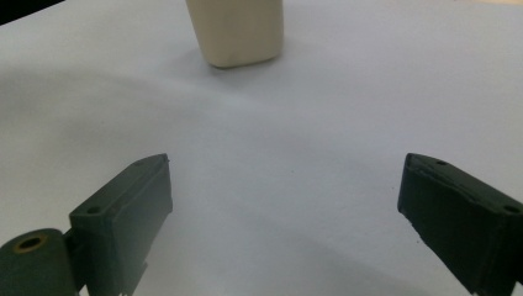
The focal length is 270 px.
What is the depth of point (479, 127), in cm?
18.2
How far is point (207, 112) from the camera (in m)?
0.22
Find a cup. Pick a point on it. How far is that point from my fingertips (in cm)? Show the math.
Where the fingertips would meet: pixel (282, 163), depth ≈ 11.2 cm
Cup: pixel (237, 31), depth ≈ 23.1 cm
Ahead = object depth - fingertip depth = 23.1 - 11.2 = 11.9 cm
Right of the fingertips ≈ -2.9 cm
Down from the fingertips ≈ -10.7 cm
Distance = √(ahead² + right² + down²) = √(11.9² + (-2.9)² + (-10.7)²) = 16.3 cm
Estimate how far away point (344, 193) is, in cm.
16.0
